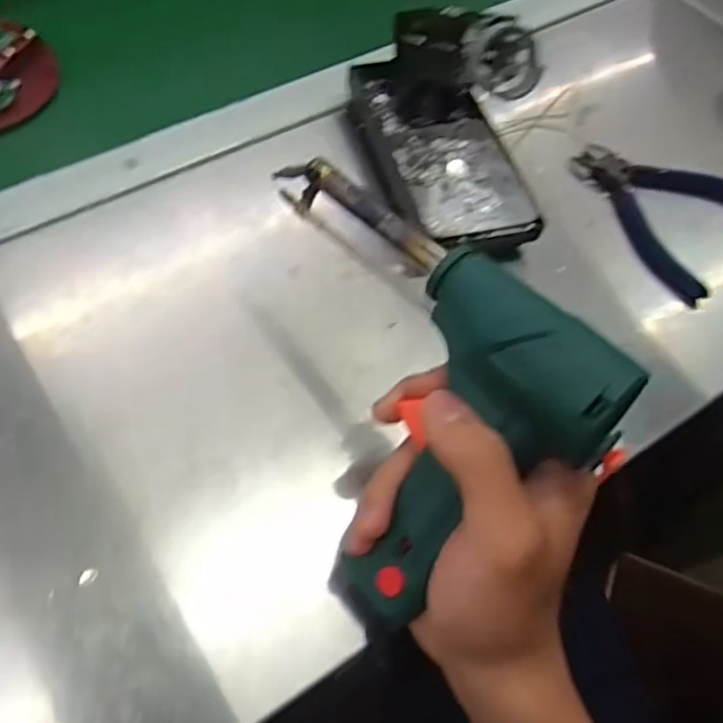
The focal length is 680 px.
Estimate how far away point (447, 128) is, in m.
0.370
